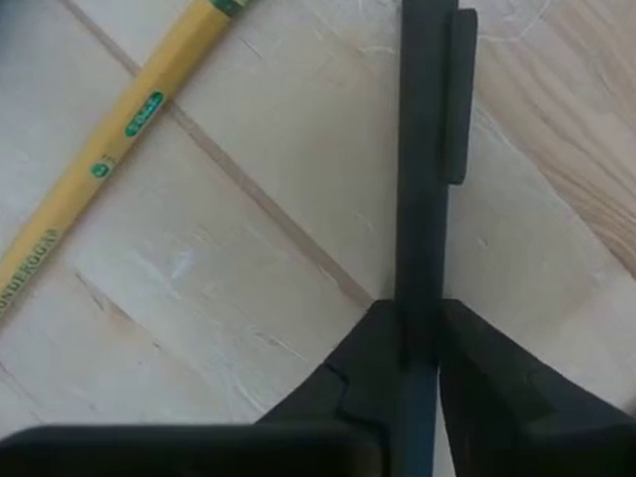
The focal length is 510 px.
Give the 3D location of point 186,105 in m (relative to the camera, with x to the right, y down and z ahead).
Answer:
(-0.027, -0.027, 0.107)

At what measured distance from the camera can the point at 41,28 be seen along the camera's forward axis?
0.11 metres

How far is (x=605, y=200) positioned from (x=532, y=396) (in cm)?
5.7

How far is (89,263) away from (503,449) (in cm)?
9.7

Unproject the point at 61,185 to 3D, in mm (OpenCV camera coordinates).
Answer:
(-54, -11, 112)

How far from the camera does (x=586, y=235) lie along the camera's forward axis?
0.340ft

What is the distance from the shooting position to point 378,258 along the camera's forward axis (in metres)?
0.11

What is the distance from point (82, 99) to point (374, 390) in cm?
8.6

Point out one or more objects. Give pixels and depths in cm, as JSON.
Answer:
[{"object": "pencil", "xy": [83, 200], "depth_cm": 11.4}, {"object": "black pen", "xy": [424, 154], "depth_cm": 9.6}]

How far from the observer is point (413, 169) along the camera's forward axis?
9.8cm

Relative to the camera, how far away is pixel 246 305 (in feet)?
0.39

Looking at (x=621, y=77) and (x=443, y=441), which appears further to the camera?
(x=443, y=441)

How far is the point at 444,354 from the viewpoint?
0.09m

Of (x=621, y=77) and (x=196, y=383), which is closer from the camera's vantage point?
(x=621, y=77)

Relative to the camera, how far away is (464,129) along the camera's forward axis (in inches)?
3.76

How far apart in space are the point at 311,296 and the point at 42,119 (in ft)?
0.22

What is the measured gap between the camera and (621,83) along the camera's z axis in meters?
0.09
